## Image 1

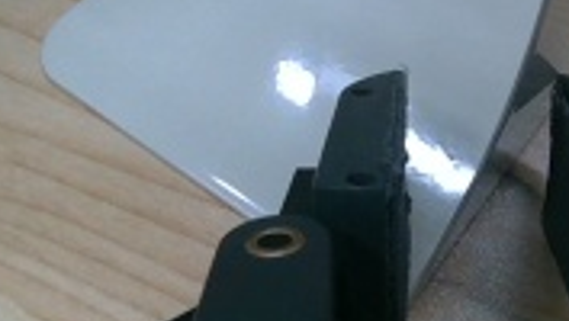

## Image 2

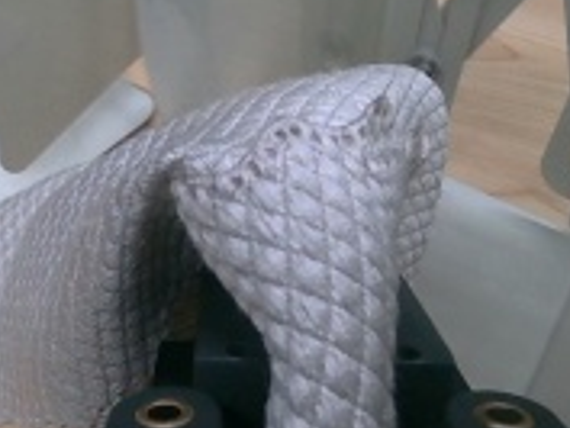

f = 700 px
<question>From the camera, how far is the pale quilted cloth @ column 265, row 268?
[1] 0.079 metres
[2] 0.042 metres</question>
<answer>1</answer>
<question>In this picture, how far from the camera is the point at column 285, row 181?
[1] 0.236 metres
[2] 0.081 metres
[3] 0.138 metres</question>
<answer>2</answer>
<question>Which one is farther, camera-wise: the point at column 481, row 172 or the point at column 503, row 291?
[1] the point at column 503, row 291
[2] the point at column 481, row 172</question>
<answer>2</answer>
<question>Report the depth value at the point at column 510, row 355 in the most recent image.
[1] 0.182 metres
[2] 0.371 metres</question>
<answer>1</answer>
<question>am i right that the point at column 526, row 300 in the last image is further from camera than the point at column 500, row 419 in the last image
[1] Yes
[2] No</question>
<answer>1</answer>
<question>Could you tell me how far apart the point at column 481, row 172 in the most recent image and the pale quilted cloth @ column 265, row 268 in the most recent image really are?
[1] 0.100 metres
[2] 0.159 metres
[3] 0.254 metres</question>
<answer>2</answer>
